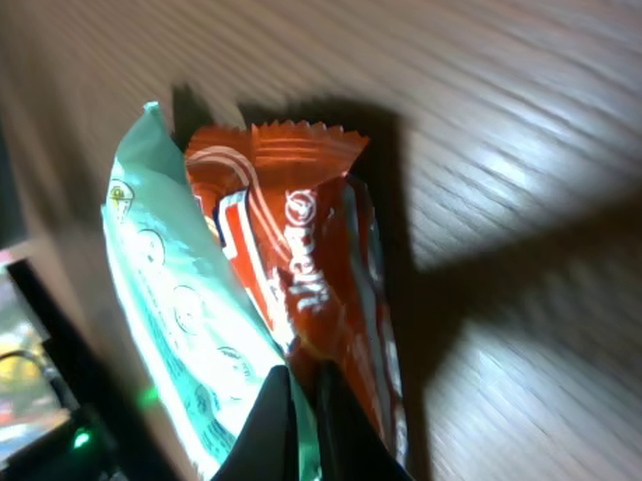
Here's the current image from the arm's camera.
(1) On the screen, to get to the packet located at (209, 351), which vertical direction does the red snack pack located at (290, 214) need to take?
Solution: Down.
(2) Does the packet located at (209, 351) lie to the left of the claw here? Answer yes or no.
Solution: Yes.
